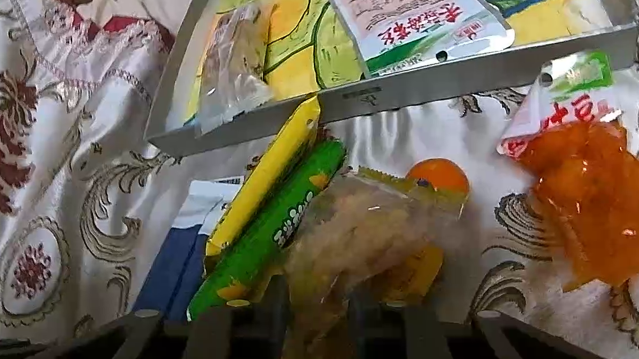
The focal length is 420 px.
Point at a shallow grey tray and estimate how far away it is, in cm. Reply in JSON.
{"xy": [513, 66], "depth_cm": 20.4}
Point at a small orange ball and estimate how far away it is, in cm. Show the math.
Pixel: (445, 177)
Edge pixels: (411, 169), (468, 178)
Span in pixels = √((468 − 411)² + (178 − 169)²) = 58 px
Actual span ≈ 2.9 cm
Distance = focal length × actual span ÷ span in pixels = 420 × 2.9 ÷ 58 = 21.0 cm
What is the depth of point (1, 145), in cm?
32.7
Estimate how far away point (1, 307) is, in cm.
23.0
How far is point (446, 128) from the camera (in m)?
0.23
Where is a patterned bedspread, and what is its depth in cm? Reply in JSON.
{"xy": [33, 208], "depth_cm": 27.9}
